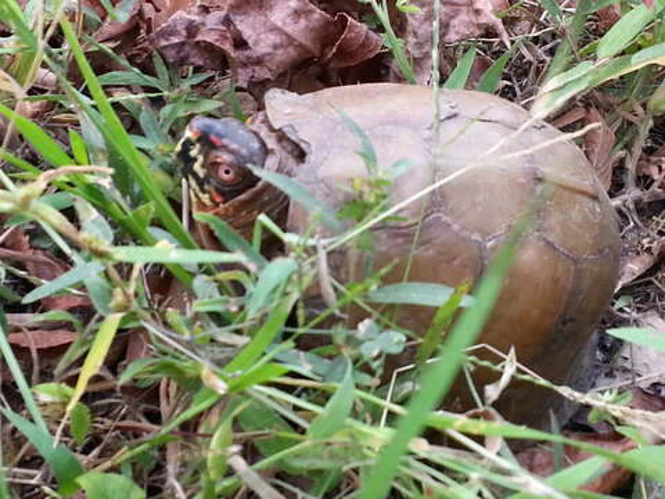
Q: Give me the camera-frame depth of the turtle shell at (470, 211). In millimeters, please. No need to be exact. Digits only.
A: 413
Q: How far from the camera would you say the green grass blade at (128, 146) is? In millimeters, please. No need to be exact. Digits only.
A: 396
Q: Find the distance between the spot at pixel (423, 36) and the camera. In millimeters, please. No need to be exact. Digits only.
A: 527
